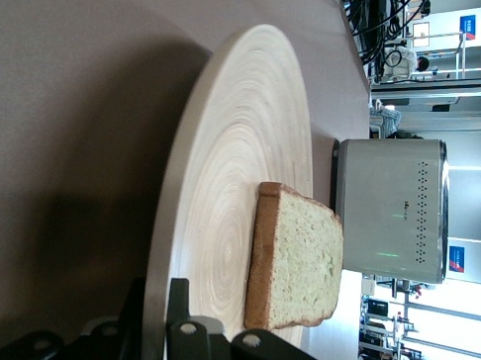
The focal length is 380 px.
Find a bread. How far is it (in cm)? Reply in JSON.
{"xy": [298, 237], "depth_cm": 32.5}
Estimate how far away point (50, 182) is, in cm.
15.7
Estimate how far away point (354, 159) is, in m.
0.703
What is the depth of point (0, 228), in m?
0.138
